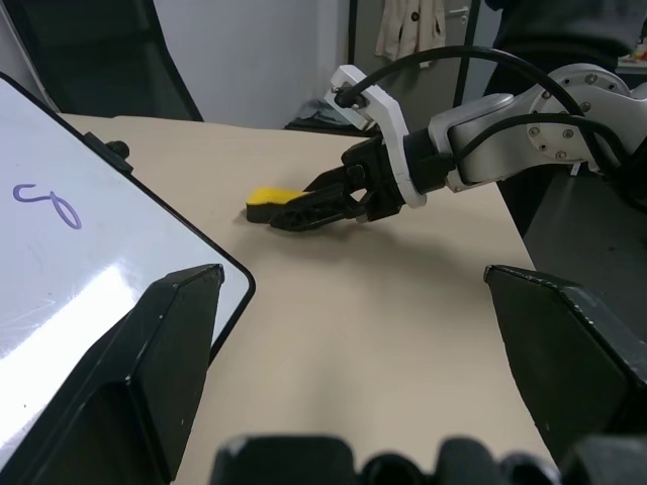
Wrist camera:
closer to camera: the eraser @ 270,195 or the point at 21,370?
the point at 21,370

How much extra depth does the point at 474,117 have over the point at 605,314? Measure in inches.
7.8 inches

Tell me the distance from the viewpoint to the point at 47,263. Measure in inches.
6.6 inches

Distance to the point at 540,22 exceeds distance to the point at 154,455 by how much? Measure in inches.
33.9 inches

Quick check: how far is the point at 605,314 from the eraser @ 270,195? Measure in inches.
11.7 inches

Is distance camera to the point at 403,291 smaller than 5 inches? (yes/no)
no

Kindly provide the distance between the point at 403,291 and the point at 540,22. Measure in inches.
37.8 inches

